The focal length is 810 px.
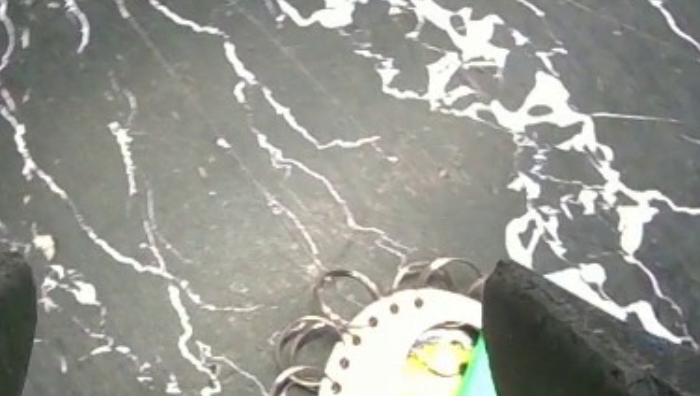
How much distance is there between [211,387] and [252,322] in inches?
0.96

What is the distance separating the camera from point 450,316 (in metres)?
0.27

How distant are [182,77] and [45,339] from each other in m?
0.10

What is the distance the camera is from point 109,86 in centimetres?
27.9

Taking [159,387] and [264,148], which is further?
[264,148]

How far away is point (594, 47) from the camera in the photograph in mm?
302

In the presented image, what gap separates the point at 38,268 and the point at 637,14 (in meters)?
0.23

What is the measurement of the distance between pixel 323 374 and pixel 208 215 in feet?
0.21

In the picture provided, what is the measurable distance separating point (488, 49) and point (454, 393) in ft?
0.40

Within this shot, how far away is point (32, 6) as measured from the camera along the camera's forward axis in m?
0.28

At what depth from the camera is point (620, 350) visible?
10.1 centimetres

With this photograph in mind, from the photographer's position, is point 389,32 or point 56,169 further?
point 389,32

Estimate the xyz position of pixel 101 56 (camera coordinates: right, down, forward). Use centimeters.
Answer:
(-9.0, -5.1, 28.2)

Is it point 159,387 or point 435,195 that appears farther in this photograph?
point 435,195

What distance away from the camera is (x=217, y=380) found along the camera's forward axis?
25.7 cm

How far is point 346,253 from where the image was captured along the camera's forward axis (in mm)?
272

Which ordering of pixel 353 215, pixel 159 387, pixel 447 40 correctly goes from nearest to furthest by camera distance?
pixel 159 387 < pixel 353 215 < pixel 447 40

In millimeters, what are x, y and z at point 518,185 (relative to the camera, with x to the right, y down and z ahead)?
(57, -4, 285)

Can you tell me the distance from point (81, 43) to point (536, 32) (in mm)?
166

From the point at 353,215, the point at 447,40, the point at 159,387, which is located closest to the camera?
the point at 159,387

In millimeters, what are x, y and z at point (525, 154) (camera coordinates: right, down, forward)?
(60, -15, 288)

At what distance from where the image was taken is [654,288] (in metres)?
0.28

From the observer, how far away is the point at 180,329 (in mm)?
260
